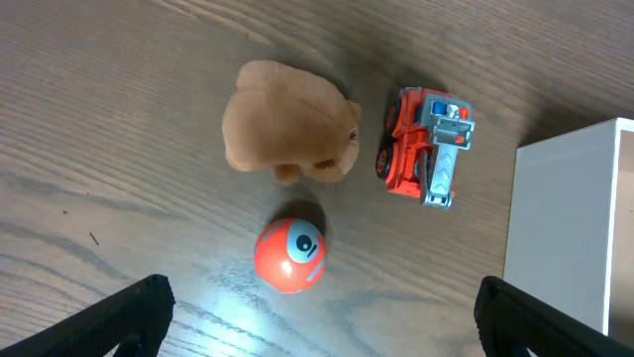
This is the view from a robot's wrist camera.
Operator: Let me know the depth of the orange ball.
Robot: 23.4 cm
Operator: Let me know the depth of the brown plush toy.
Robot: 21.4 cm
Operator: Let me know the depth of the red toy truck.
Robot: 23.8 cm
